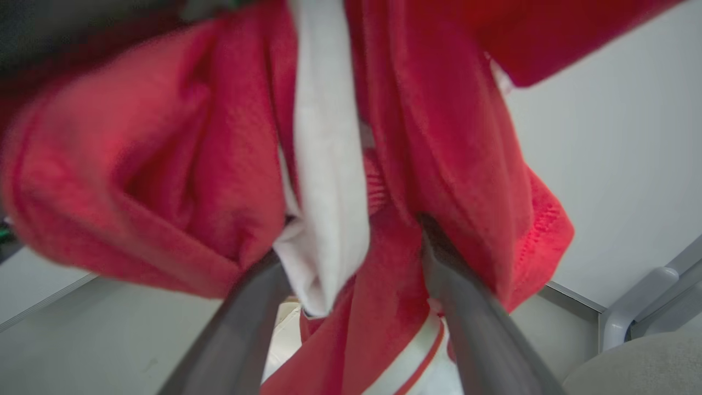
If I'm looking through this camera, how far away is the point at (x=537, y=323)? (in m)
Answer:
0.626 m or so.
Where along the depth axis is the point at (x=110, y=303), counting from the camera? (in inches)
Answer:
Somewhere near 22.8 in.
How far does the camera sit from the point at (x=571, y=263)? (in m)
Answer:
Depth: 0.577 m.
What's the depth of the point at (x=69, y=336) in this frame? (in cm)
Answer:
The depth is 51.4 cm.
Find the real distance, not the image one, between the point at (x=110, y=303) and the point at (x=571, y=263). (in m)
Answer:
Just about 1.017 m.
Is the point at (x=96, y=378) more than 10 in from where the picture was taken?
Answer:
yes
